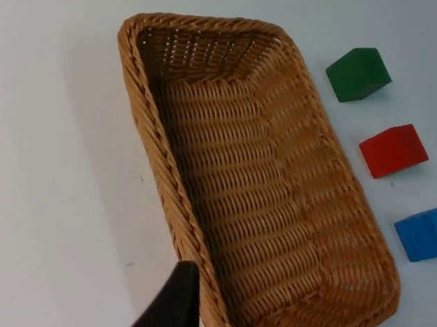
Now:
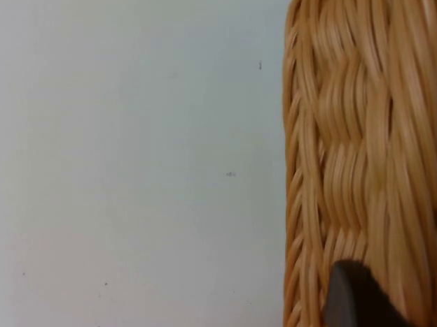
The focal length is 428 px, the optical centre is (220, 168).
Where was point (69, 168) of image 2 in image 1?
[2, 286]
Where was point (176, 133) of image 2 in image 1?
[85, 245]
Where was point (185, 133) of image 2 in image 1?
[93, 243]
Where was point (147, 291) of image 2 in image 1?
out of view
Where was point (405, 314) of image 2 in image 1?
moved
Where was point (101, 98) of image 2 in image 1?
[24, 230]
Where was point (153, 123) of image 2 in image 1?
[66, 241]
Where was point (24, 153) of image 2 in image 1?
out of view
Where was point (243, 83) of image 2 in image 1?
[135, 198]
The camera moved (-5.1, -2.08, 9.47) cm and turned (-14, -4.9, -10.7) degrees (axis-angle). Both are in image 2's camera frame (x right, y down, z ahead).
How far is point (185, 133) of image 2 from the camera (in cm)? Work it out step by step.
Match in image 1: (93, 243)
Lens distortion: small
Corrected for the turn = (93, 243) rotated by (14, 4.9, 10.7) degrees = (131, 117)
Disparity in x = 131 - 185 = -54 px
Pixels from centre = 131 - 220 = -89 px
Depth = (focal length * move right - pixels from centre * move ahead) / disparity = (428 * (-5.1) - (-89) * 9.47) / (-54) = (-2182.8 - (-842.83)) / (-54) = -1339.97 / (-54) = 24.8 cm
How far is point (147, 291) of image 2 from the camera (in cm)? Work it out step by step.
Match in image 1: out of view, so can't triangulate
Depth: about 23.8 cm
